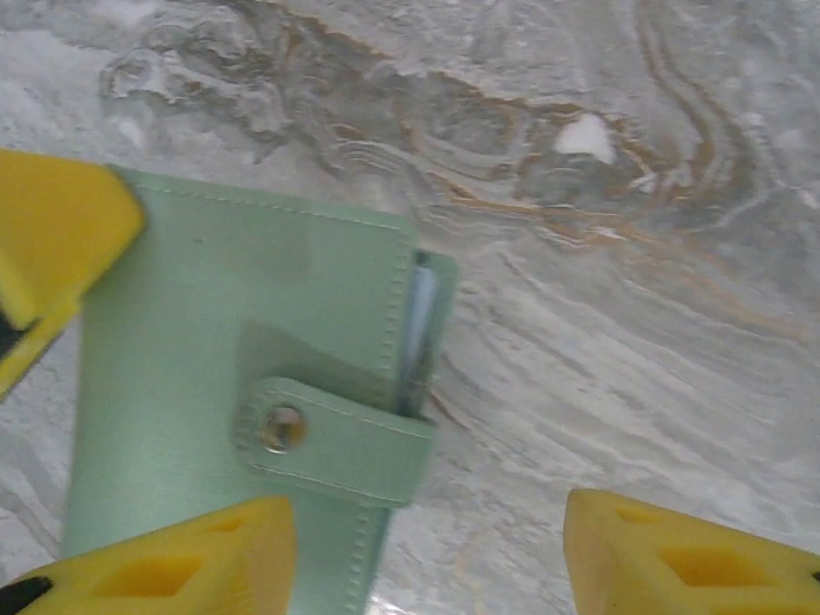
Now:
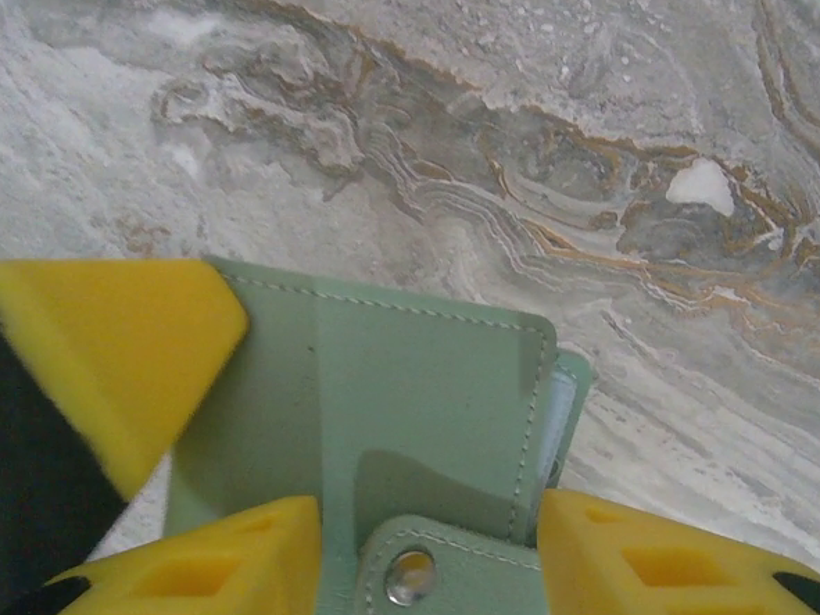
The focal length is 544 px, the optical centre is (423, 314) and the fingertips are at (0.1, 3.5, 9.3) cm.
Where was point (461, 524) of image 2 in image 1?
[328, 388]
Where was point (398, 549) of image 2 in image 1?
[270, 404]
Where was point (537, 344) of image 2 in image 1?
[398, 240]
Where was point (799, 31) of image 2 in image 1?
out of view
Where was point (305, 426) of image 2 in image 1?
[193, 305]
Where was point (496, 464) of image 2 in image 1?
[362, 341]
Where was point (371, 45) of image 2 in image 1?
[297, 21]
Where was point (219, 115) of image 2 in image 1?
[161, 89]
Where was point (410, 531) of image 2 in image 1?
[281, 390]
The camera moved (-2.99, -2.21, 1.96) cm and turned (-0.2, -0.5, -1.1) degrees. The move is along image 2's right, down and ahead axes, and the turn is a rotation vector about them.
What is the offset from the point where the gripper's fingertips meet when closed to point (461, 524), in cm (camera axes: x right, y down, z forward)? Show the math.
Match in image 1: (328, 388)
Lens distortion: small
Without the rotation = (328, 388) rotated by (0.2, 0.5, 1.1) degrees = (332, 384)
Shift in y = 384 - 524 = -140 px
Pixels from centre = 384 - 314 = 70 px
Depth = (focal length * move down - pixels from centre * move ahead) / shift = (544 * (-2.21) - 70 * 1.96) / (-140) = (-1202.24 - 137.2) / (-140) = -1339.44 / (-140) = 9.6 cm
Right of the camera = (x - centre x) * depth / focal length = (461 - 423) * 9.6 / 544 = 0.7 cm
Down from the camera = (y - centre y) * depth / focal length = (524 - 314) * 9.6 / 544 = 3.7 cm
From the fingertips = (right, down, depth) - fingertips = (0.7, 3.7, 9.6) - (0.1, 3.5, 9.3) = (0.6, 0.2, 0.3) cm
Is that point where the fingertips would close? yes
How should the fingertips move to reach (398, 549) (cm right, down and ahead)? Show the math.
Match in image 1: (270, 404)
Lens distortion: small
Without the rotation = (270, 404) rotated by (0.2, 0.5, 1.1) degrees = (274, 399)
Shift in y = 399 - 549 = -150 px
Pixels from centre = 399 - 314 = 85 px
Depth = (focal length * move down - pixels from centre * move ahead) / shift = (544 * (-2.21) - 85 * 1.96) / (-150) = (-1202.24 - 166.6) / (-150) = -1368.84 / (-150) = 9.1 cm
Right of the camera = (x - centre x) * depth / focal length = (398 - 423) * 9.1 / 544 = -0.4 cm
Down from the camera = (y - centre y) * depth / focal length = (549 - 314) * 9.1 / 544 = 3.9 cm
From the fingertips = (right, down, depth) - fingertips = (-0.4, 3.9, 9.1) - (0.1, 3.5, 9.3) = (-0.5, 0.4, -0.2) cm
Is that point where the fingertips would close? yes
